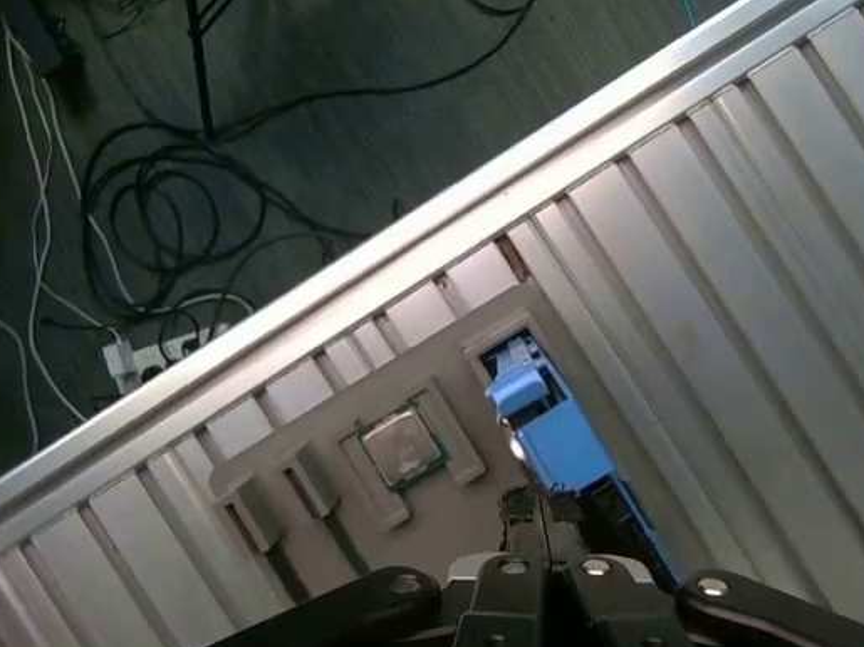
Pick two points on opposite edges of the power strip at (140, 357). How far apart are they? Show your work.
Physical size ≈ 16.2 cm
Endpoints: (109, 373), (193, 331)
Size in the image = sqrt((193 - 109)^2 + (373 - 331)^2) = 94 px
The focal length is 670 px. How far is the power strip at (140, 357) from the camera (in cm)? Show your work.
Distance from the camera = focal length * physical size / size in the image = 670 * 16.2 / 94 = 115.5 cm
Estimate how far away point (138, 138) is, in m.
1.21
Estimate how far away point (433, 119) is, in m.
1.20
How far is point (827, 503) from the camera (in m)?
0.36
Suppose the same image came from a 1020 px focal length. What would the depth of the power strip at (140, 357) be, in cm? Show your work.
Distance from the camera = focal length * physical size / size in the image = 1020 * 16.2 / 94 = 175.8 cm
